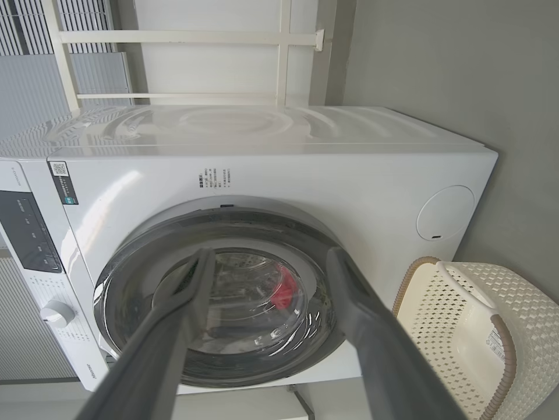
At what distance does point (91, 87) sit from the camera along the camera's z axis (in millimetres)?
872

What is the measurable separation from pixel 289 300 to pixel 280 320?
4.7 centimetres

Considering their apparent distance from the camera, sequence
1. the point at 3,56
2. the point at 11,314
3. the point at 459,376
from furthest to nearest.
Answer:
the point at 11,314
the point at 3,56
the point at 459,376

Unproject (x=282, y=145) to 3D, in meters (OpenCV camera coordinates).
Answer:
(0.004, -0.091, 0.407)

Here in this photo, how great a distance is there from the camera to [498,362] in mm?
470

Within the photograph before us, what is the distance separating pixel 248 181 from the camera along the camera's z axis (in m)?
0.386

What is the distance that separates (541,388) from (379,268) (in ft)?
0.806

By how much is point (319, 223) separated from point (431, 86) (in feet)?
1.260

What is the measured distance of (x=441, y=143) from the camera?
0.444 m

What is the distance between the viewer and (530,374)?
1.035ft

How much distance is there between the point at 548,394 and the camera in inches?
13.34

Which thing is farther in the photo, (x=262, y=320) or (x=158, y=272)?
(x=262, y=320)

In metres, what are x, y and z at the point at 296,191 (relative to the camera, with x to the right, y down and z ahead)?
(0.024, -0.026, 0.403)

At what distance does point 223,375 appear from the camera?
1.855 ft

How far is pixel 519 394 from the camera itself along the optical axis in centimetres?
32.5

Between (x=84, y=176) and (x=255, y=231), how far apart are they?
9.32 inches

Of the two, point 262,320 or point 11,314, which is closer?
point 262,320

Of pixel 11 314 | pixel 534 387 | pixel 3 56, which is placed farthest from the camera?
pixel 11 314

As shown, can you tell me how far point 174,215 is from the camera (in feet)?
1.222

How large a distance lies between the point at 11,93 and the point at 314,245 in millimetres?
1078

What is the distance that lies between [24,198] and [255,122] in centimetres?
37.4

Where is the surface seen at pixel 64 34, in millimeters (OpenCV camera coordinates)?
(-622, -510, 760)
